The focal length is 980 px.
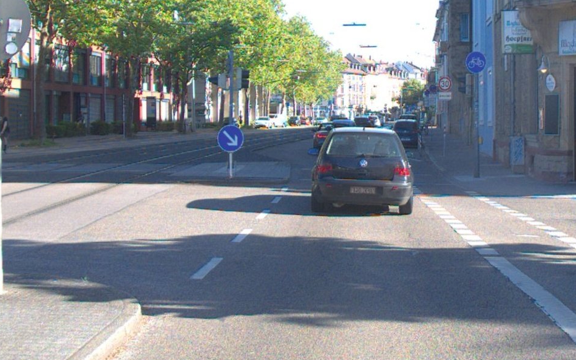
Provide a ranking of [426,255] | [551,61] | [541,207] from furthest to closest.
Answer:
[551,61] > [541,207] > [426,255]

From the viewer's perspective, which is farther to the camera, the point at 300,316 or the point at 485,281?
the point at 485,281

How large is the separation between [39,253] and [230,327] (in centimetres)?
451

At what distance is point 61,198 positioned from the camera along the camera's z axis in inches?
733

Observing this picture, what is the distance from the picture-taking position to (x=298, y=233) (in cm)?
1340

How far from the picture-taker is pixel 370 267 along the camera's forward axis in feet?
34.1

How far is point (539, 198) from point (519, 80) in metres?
10.7

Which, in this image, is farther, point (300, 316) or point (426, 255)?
point (426, 255)

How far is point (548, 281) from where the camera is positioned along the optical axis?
9.45 meters

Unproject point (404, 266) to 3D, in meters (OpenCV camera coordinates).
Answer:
(1.25, 0.89, 10.47)

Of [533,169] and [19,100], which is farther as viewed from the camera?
[19,100]

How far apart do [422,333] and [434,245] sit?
5333 millimetres

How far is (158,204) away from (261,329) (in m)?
10.4

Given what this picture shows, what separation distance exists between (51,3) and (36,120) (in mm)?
14134

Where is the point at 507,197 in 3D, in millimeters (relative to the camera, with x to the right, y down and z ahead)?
(4658, 368, 20628)

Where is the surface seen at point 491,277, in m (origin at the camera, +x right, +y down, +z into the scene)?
(2.02, 0.93, 9.65)

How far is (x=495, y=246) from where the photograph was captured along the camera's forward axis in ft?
40.6

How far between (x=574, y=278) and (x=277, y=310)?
11.0ft

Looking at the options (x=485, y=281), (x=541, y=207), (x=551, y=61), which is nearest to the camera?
(x=485, y=281)

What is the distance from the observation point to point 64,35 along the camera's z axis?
61.2 metres

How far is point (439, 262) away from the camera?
10.9m

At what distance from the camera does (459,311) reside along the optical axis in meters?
8.09

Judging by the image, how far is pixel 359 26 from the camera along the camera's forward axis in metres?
69.3
